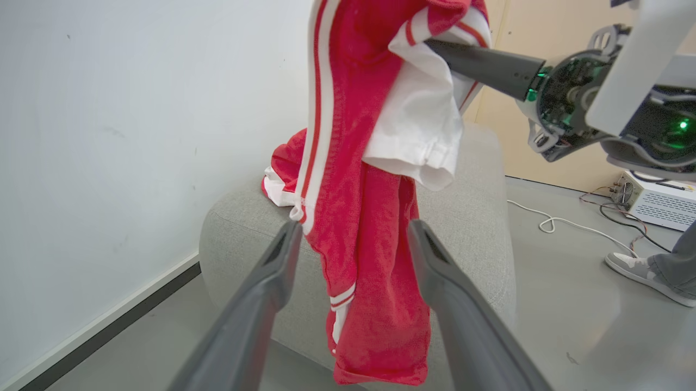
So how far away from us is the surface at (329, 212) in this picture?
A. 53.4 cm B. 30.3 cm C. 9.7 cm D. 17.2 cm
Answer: D
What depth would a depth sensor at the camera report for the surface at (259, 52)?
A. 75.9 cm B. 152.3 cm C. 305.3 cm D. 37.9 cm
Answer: A
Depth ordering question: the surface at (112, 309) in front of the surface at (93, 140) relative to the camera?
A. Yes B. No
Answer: B
